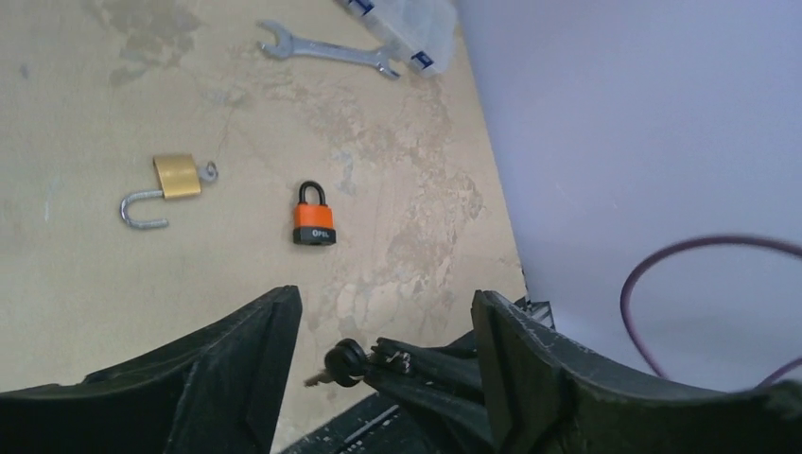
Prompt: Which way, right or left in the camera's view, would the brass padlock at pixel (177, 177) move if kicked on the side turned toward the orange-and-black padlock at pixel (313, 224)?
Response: left

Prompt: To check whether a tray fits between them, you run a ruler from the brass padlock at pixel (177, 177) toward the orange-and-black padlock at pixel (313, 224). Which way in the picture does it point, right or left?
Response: right

